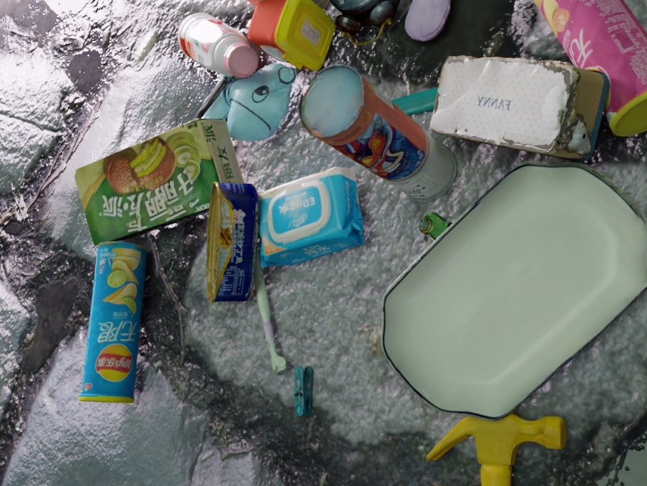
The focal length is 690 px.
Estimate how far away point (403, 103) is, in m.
0.812
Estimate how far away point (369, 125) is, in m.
0.655
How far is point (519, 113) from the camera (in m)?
0.653
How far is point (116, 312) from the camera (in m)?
0.903
